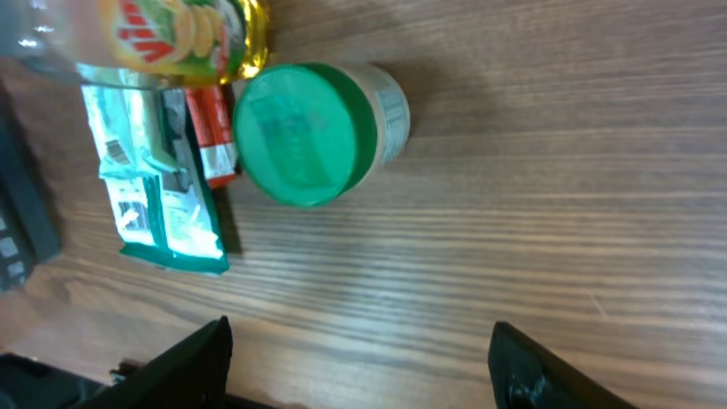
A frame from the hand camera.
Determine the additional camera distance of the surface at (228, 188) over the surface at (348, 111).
15.7 centimeters.

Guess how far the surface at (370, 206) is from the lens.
25.9 centimeters.

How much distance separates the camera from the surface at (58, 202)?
43.2 centimeters.

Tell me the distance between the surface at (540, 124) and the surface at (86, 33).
21.9 centimeters.

